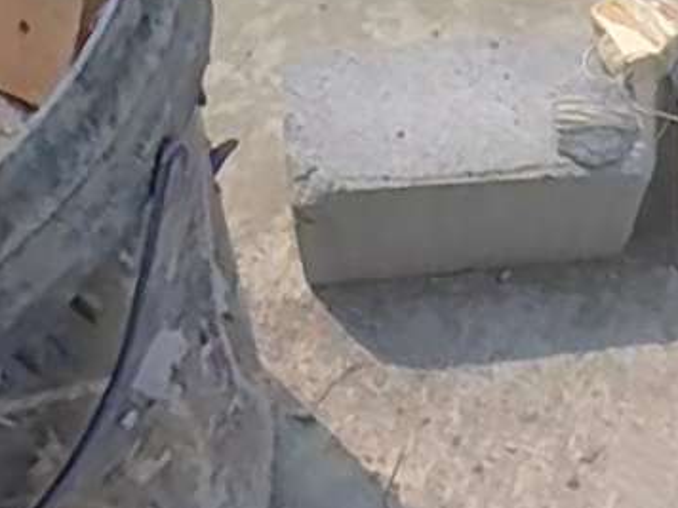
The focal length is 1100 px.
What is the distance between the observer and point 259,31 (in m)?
0.780

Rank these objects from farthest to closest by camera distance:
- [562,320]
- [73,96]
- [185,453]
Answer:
[562,320] > [185,453] > [73,96]

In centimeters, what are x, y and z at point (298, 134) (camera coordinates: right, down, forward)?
(-2.2, -6.5, 60.5)

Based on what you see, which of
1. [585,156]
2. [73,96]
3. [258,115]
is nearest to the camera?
[73,96]

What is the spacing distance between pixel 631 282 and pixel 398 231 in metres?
0.150

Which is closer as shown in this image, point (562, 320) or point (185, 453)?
point (185, 453)

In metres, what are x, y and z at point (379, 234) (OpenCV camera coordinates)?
(0.024, -0.011, 0.627)

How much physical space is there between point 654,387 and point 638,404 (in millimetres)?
14

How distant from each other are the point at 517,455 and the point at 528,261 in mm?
125

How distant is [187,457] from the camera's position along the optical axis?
0.448m

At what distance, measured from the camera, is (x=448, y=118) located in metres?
0.597

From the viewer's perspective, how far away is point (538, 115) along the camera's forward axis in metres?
0.597

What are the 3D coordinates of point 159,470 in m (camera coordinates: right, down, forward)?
(-0.068, 0.082, 0.425)

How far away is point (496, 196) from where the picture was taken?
0.607 meters

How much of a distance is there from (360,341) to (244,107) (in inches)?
7.43

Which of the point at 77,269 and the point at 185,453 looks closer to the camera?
the point at 77,269

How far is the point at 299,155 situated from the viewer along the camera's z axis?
59.9 centimetres

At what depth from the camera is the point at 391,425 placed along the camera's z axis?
24.53 inches

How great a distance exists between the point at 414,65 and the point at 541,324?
0.559 ft

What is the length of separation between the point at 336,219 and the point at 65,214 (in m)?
0.335

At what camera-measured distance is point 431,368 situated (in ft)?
2.099

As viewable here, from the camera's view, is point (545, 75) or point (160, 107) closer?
point (160, 107)

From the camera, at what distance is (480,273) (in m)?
0.666
